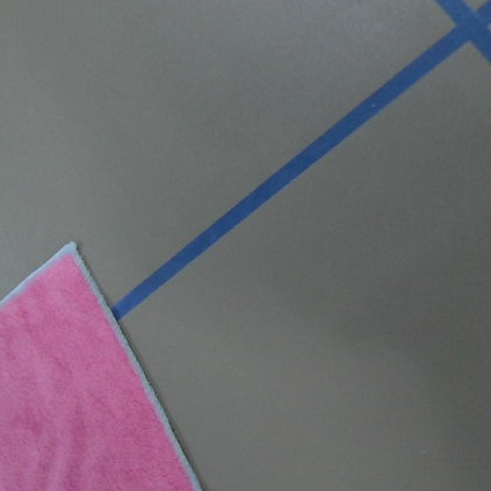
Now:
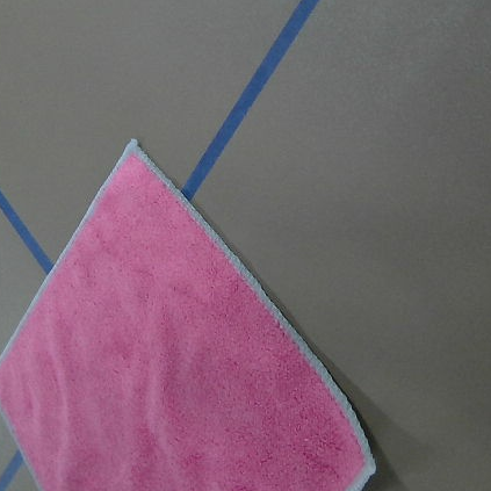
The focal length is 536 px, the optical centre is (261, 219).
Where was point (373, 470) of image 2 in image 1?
out of view
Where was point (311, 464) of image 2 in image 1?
out of view
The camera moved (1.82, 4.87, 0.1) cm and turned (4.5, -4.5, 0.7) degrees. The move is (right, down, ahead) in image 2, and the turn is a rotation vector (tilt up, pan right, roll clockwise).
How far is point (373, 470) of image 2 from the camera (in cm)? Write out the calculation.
Match in image 1: out of view, so can't triangulate
Depth ≈ 25.2 cm
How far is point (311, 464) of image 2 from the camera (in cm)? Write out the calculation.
Match in image 1: out of view, so can't triangulate
Depth ≈ 26.9 cm
